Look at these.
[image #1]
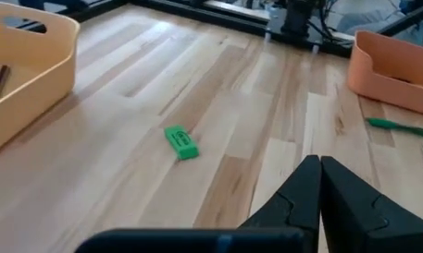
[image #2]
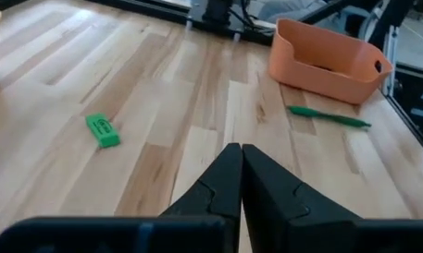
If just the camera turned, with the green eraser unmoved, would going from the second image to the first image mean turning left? yes
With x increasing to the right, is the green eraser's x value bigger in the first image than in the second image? yes
